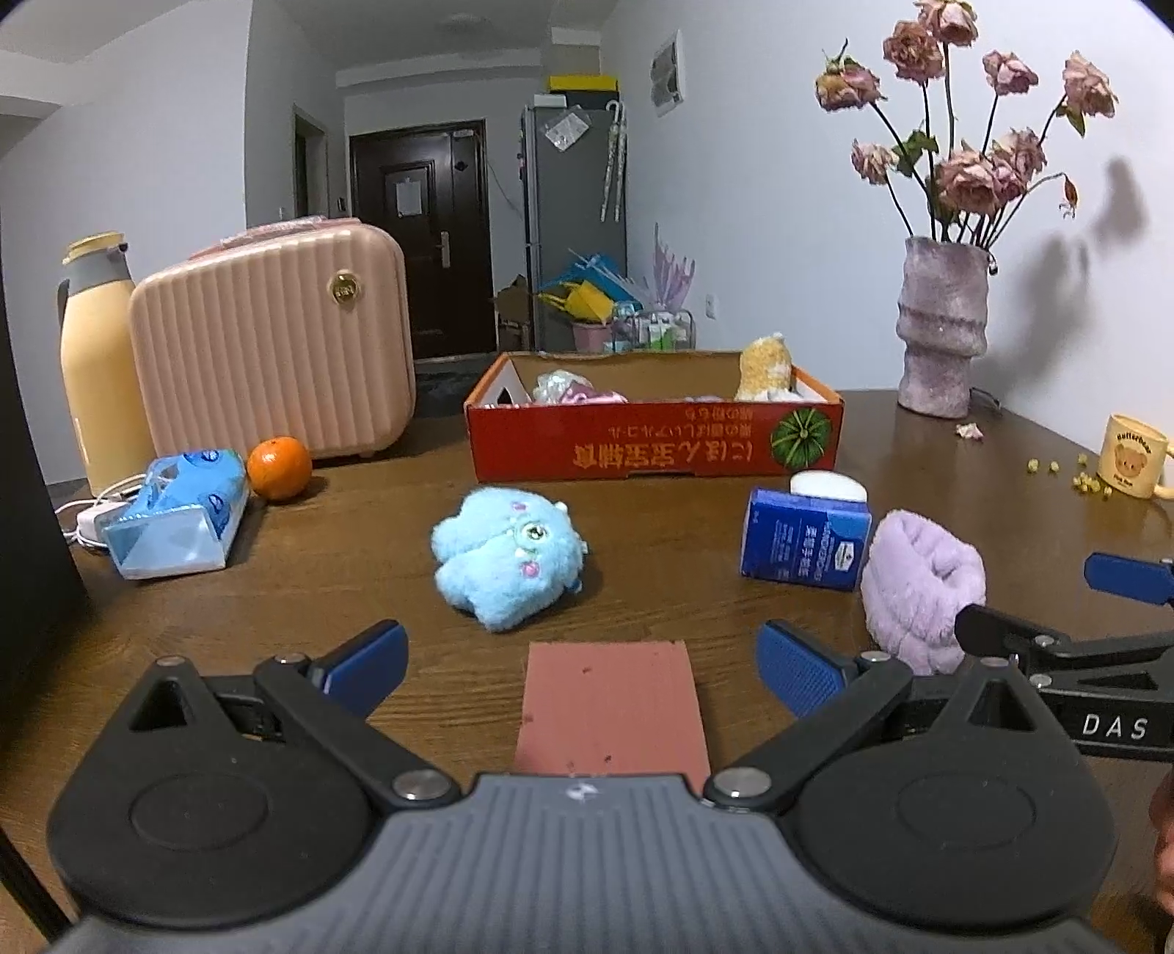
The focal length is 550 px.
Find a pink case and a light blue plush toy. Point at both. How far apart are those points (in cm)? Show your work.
Pink case: pixel (271, 340), depth ≈ 45.9 cm
Light blue plush toy: pixel (509, 557), depth ≈ 30.4 cm
Difference across the image ≈ 32.0 cm
Depth difference = 45.9 − 30.4 = 15.5 cm
Distance = √(difference across the image² + depth difference²) = √(32.0² + 15.5²) = 35.6 cm
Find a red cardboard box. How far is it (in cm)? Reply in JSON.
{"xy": [652, 444], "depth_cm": 46.2}
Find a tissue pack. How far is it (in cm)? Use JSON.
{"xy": [175, 511], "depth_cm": 32.3}
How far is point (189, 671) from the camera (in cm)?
7.6
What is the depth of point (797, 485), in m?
0.384
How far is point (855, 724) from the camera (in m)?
0.071
